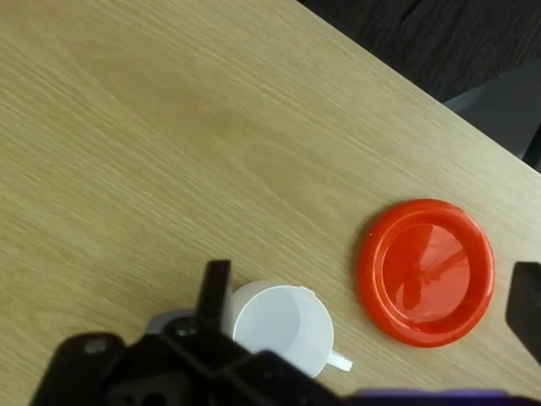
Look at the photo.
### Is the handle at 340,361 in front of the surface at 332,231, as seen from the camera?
yes

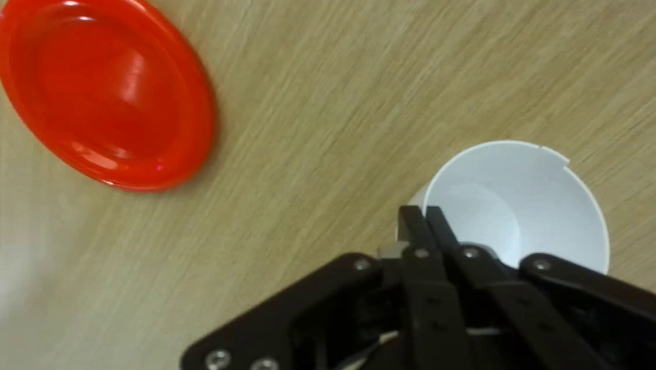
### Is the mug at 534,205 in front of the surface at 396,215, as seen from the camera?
yes

